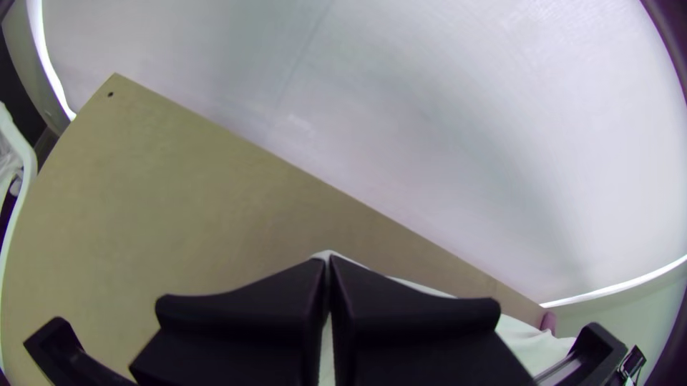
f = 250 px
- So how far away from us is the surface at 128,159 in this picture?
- About 6.3 in.
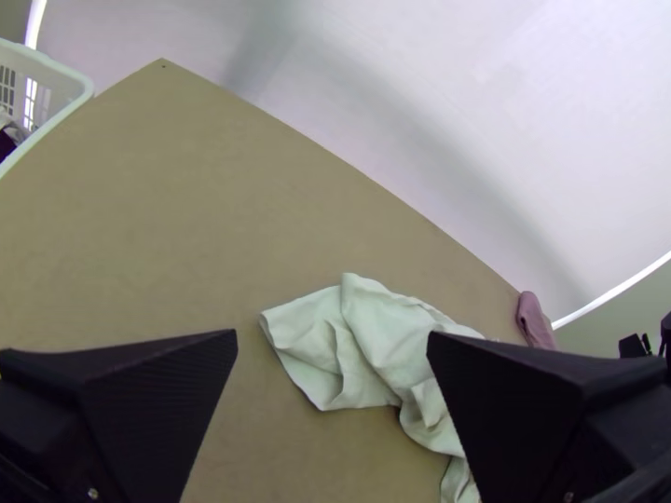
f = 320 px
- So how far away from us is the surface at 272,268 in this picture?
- About 13.4 in.
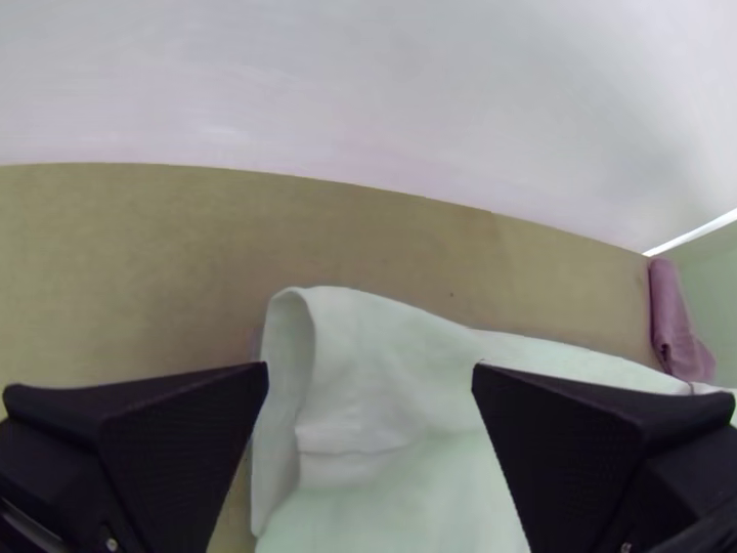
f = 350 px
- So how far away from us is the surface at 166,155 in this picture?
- About 6.6 in.
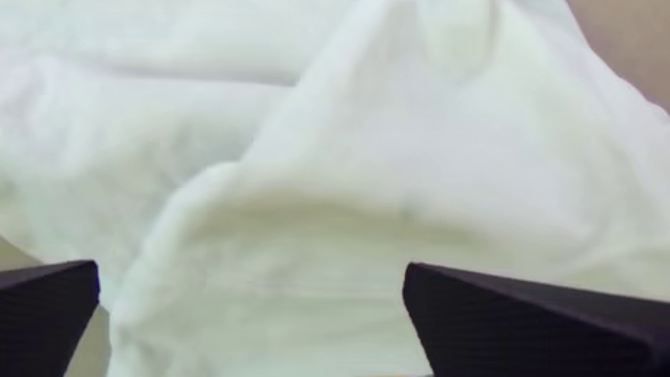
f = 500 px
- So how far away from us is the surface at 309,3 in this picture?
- About 7.8 in.
